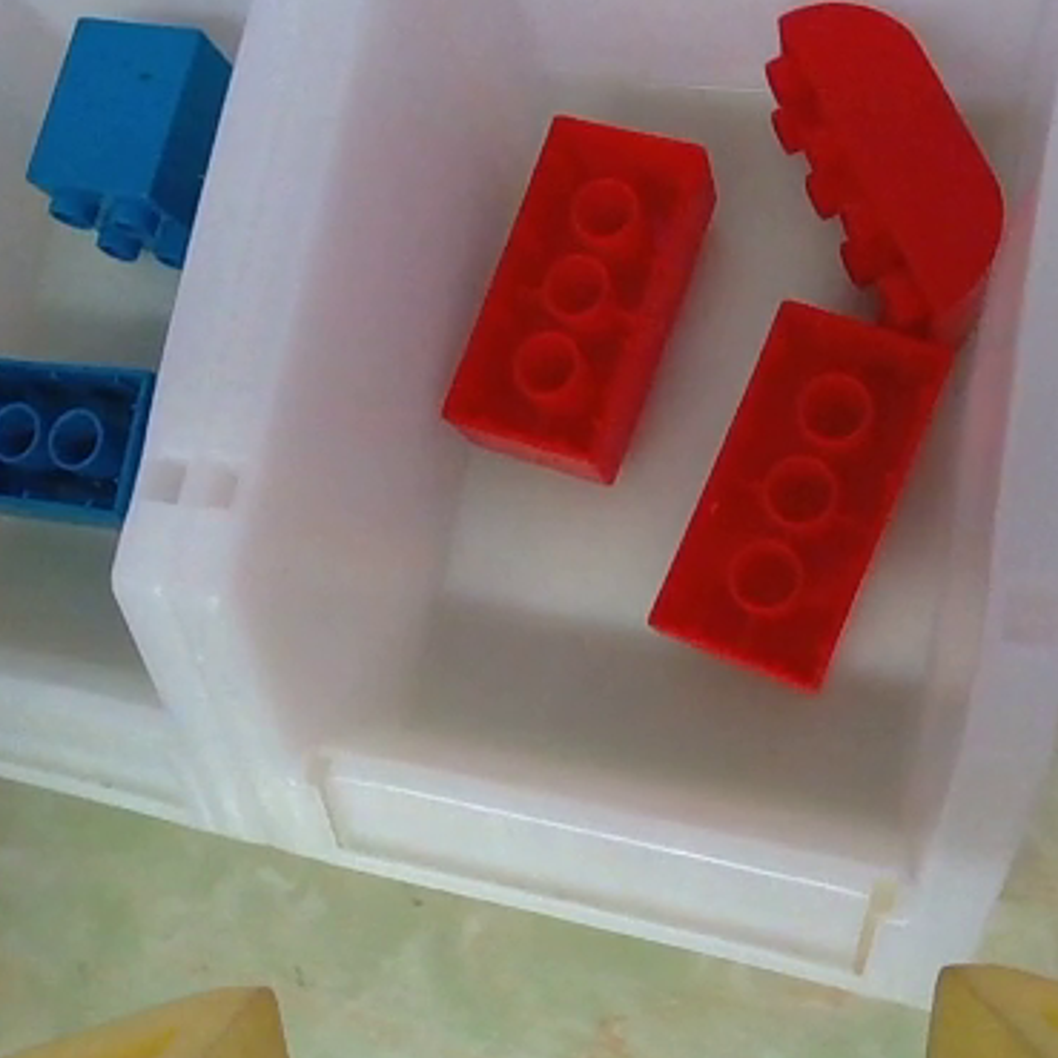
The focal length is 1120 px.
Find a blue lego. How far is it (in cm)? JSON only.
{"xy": [121, 159], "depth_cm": 23.0}
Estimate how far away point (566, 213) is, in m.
0.214
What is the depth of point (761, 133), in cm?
23.0
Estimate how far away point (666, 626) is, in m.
0.197
